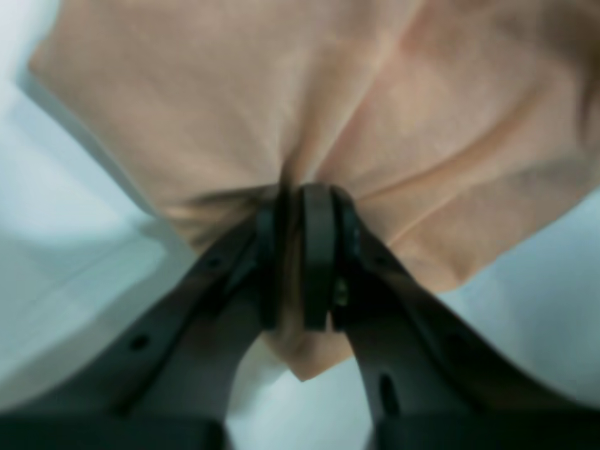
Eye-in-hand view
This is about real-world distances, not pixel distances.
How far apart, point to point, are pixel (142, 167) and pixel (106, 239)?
2.6 cm
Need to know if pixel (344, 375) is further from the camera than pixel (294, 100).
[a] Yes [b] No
[a]
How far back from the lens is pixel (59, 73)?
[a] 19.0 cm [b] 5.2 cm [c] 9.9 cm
[c]
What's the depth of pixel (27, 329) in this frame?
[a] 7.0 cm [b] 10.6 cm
[b]
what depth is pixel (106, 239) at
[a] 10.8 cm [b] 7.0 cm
[a]
